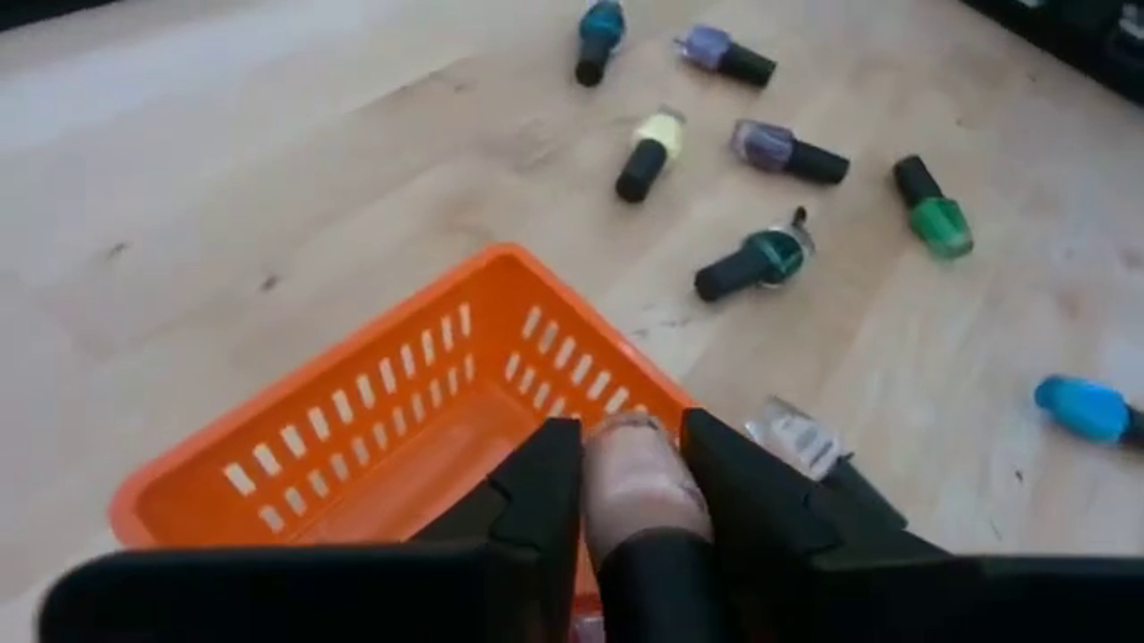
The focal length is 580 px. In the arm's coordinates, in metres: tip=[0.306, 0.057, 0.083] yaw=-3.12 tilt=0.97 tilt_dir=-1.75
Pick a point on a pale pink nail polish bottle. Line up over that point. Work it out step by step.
Pale pink nail polish bottle: pixel (630, 481)
Where the gripper would land: (630, 428)
Error right in the image ≈ -0.007 m
Error up in the image ≈ -0.017 m
Image right, in the arm's axes = (cos(yaw), sin(yaw)) = (cos(-3.12), sin(-3.12)) = (-1.000, -0.022)
Image up, in the arm's axes = (-sin(yaw), cos(yaw)) = (0.022, -1.000)
Move = error right × image right + error up × image up = -0.007 × (-1.000, -0.022) + (-0.017) × (0.022, -1.000) = (0.007, 0.017) m
Target = tip + move = (0.306, 0.057) + (0.007, 0.017) = (0.313, 0.074) m
Distance to move = √(0.007² + 0.017²) = 0.018 m
Lined up already (within 0.02 m)? 0.018 < 0.02, so yes
